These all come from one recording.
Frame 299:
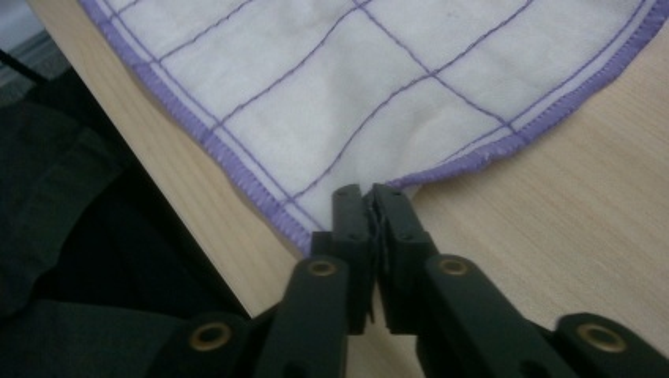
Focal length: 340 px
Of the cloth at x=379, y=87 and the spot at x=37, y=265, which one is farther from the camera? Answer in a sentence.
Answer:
Between the spot at x=37, y=265 and the cloth at x=379, y=87, the greater distance from the camera belongs to the spot at x=37, y=265.
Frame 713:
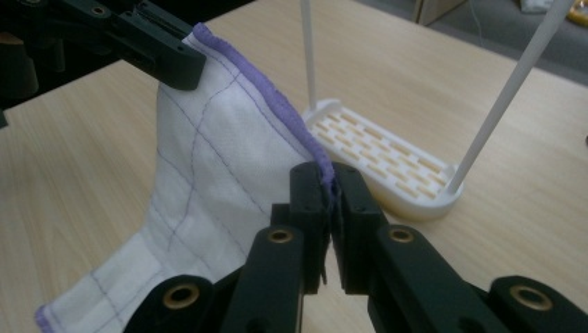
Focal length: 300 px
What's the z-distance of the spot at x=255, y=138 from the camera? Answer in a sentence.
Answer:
From where the picture was taken, the spot at x=255, y=138 is about 11.6 centimetres away.
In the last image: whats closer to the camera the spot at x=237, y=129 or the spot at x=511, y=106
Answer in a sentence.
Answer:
The spot at x=237, y=129 and the spot at x=511, y=106 differ in depth, and the closer of them is the spot at x=237, y=129.
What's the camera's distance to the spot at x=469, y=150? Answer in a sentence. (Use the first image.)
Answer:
Measured from the camera, the spot at x=469, y=150 is 12.6 centimetres away.
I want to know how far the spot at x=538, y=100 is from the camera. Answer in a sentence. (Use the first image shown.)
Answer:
In camera coordinates, the spot at x=538, y=100 has a depth of 13.1 centimetres.
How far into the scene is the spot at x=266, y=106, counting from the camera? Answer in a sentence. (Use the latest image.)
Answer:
The spot at x=266, y=106 appears at a camera distance of 11.8 centimetres.
